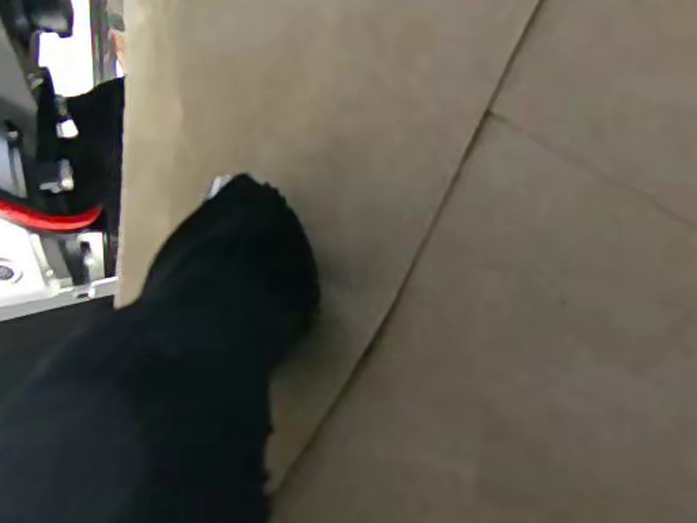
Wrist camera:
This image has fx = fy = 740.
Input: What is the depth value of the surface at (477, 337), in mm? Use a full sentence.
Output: In this image, the depth of the surface at (477, 337) is roughly 100 mm.
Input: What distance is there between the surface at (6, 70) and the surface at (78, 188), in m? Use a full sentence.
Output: The distance from the surface at (6, 70) to the surface at (78, 188) is 0.045 m.
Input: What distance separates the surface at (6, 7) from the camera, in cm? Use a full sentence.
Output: The distance from the camera to the surface at (6, 7) is 20.1 cm.
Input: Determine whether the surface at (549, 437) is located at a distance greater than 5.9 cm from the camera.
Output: Yes.
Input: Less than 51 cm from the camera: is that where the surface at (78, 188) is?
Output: Yes.
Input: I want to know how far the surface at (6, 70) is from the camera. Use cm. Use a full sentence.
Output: From the viewpoint of this photo, the surface at (6, 70) is 20.7 cm away.
